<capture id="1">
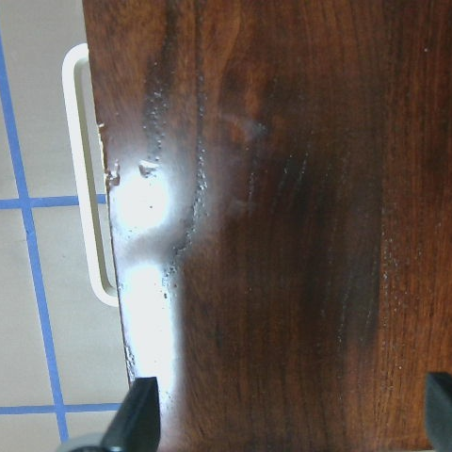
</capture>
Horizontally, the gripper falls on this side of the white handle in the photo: right
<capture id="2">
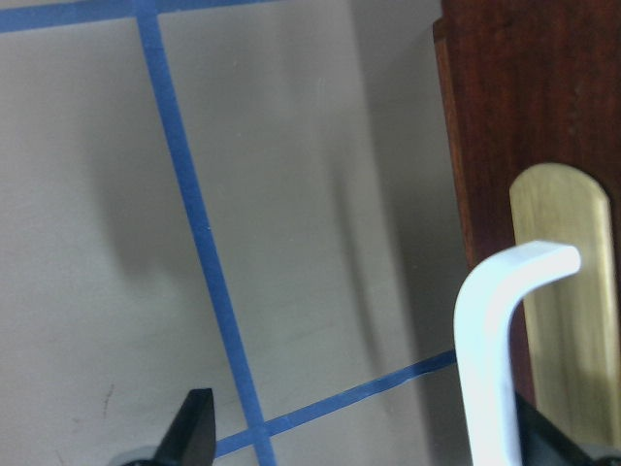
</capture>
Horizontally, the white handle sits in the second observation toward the right.
